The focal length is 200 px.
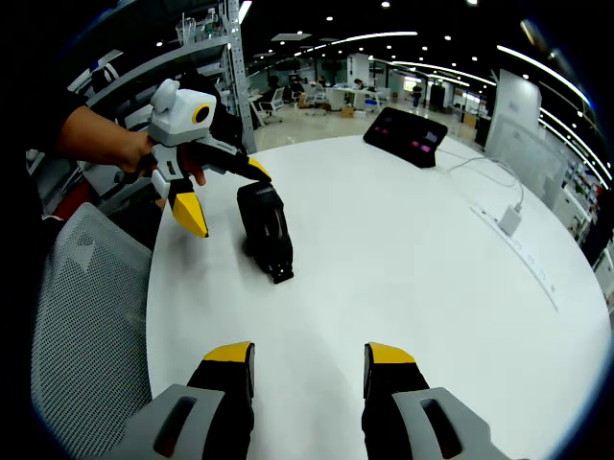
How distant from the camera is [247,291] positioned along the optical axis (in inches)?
8.53

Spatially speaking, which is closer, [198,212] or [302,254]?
[198,212]

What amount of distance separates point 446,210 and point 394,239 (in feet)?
0.471

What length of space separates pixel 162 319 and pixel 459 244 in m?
0.413

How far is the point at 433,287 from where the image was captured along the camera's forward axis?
0.659 ft

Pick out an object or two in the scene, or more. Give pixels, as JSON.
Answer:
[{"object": "grey mesh chair", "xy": [82, 316]}]

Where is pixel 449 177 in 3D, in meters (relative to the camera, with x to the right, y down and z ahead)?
(0.331, -0.159, 0.377)

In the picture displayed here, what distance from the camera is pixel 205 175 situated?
17.31 inches

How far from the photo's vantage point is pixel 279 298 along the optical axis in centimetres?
20.9

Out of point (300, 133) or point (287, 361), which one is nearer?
point (287, 361)

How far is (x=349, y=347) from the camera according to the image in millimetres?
168

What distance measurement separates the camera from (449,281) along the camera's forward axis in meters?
0.204

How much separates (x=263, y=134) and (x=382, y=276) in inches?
125.86

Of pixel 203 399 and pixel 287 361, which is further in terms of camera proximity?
pixel 287 361

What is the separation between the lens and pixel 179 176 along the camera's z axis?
0.168 metres

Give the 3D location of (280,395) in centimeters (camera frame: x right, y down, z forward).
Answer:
(-2.4, 13.0, 14.1)

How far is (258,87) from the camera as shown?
3.835 m

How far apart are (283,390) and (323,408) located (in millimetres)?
39
